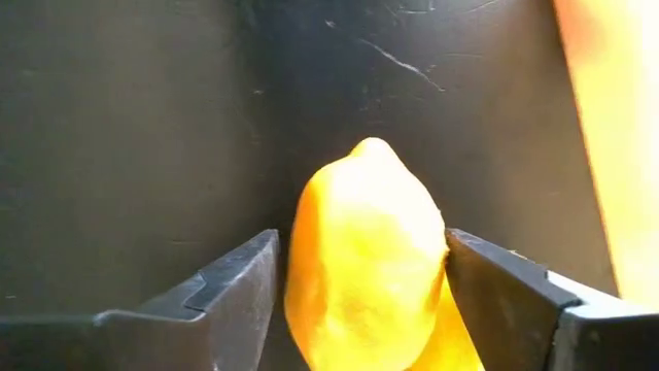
How far into the scene is the point at (15, 270), counting from the camera?
Answer: 11.5 cm
The yellow lemon at (366, 259) — depth?
Answer: 9.2 cm
How far from the camera would you say the point at (211, 170) is?
Answer: 12.9 cm
Is the point at (314, 250) at a shallower depth than the point at (228, 99)? (yes/no)
Answer: Yes
From the camera, how far is the point at (281, 241)?
Answer: 13.1 cm
Determine whether the point at (634, 17) is positioned at a distance of less than 6.6 cm from the camera. (yes/no)
Answer: No
What depth does the camera see the point at (133, 121) at?
Answer: 12.6 cm
